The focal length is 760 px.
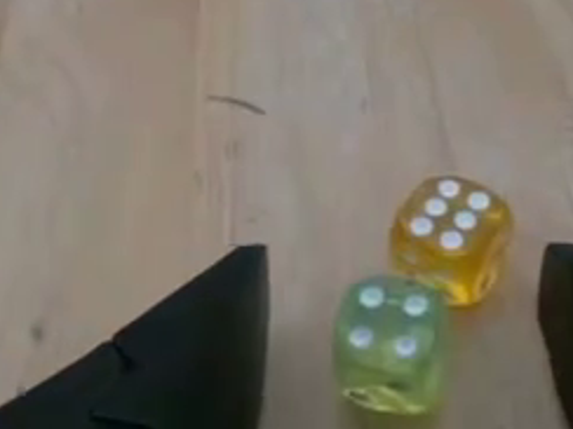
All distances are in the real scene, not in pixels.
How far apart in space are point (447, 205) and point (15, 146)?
0.089 meters

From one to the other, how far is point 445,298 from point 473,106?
0.146ft

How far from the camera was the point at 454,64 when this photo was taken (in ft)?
0.469

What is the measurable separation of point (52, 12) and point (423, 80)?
91 mm

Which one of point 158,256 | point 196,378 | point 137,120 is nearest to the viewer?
point 196,378

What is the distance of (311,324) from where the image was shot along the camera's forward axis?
117 mm

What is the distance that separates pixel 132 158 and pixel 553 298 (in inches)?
3.19

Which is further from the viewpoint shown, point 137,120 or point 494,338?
point 137,120

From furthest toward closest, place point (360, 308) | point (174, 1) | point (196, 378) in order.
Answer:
point (174, 1) > point (360, 308) > point (196, 378)

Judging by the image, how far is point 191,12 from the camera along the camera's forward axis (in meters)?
0.168

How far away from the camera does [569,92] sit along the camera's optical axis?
133mm

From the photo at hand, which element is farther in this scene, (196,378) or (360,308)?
(360,308)

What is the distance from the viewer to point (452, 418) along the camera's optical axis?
0.104 meters

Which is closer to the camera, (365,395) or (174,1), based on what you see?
(365,395)

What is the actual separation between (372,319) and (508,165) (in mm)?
43

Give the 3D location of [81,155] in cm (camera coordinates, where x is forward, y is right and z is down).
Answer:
(14.8, -3.9, -1.1)

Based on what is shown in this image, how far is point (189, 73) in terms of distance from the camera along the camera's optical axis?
15.6 centimetres

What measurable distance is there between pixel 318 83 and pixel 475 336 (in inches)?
2.38

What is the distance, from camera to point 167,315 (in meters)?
0.083

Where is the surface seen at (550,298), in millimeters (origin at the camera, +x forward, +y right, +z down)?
(101, 35, 11)

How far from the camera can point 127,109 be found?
0.504 ft

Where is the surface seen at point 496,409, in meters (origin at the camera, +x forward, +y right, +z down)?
(0.104, 0.028, 0.026)

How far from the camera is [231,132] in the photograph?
0.144m
